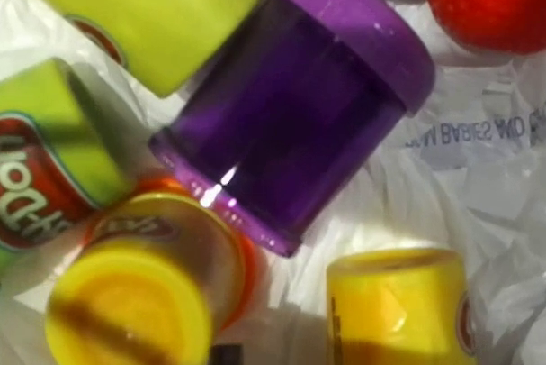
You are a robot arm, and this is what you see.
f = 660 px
Compute the depth of the yellow tub at x=400, y=354 in camera coordinates. Use m. Reply in plain English. Answer: The image puts the yellow tub at x=400, y=354 at a depth of 0.171 metres.
how wide is the purple jar, more than 0.1 metres? Answer: No
How far is the yellow tub at x=400, y=354 to the lime-yellow tub at x=159, y=12 (m)? Reply in plain English. Answer: The segment joining the yellow tub at x=400, y=354 and the lime-yellow tub at x=159, y=12 has a length of 0.099 metres.
Find the depth of the purple jar. Use m. Reply in plain English. Answer: The estimated depth of the purple jar from the camera is 0.140 metres.
